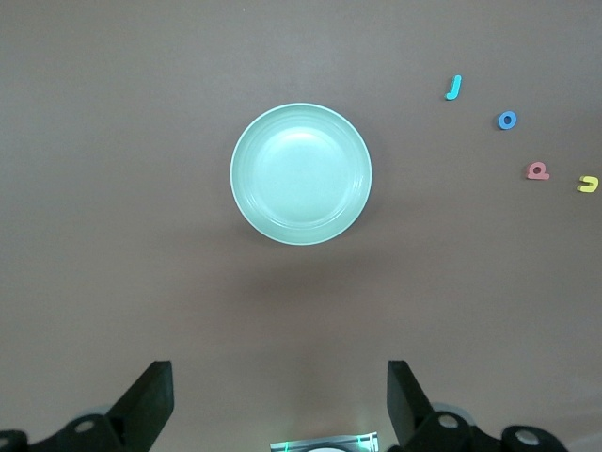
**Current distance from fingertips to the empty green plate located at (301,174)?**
I'd put it at 38.9 cm.

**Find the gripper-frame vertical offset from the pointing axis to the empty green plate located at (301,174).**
Shift 11.0 cm up.

